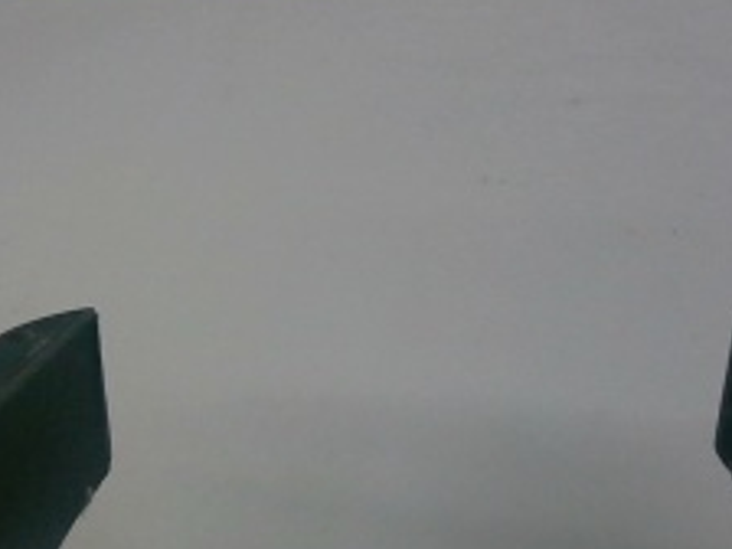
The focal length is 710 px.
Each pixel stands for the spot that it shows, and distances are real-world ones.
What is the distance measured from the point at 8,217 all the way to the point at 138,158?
2.24 inches

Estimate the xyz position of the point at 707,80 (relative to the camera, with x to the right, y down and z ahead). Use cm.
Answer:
(12.2, -6.9, 25.9)

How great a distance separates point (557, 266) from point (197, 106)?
0.578ft

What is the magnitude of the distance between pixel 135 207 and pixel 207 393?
9.8cm

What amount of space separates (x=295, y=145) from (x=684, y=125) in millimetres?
139

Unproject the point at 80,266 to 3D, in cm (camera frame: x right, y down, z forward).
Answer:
(-10.4, -0.3, 25.5)

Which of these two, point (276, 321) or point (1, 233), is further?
point (1, 233)

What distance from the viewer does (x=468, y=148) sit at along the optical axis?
0.847ft

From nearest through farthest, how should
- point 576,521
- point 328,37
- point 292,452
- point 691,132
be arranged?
1. point 576,521
2. point 292,452
3. point 691,132
4. point 328,37

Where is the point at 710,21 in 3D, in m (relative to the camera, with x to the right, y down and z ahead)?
(0.134, -0.098, 0.282)

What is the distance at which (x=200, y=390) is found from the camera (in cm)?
20.8

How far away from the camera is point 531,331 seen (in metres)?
0.202

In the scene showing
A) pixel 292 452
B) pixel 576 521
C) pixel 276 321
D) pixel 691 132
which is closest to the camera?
pixel 576 521

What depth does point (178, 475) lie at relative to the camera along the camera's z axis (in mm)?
190

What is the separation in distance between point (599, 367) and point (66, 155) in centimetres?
23.5

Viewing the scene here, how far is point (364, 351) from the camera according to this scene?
207 mm

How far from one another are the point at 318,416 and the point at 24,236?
0.152m

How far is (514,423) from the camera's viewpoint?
0.603 feet

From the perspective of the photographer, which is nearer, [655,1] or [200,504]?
[200,504]

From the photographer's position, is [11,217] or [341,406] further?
[11,217]

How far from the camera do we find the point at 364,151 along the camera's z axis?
0.268 metres

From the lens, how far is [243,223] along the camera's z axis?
254 millimetres

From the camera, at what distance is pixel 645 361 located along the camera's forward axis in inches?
7.46
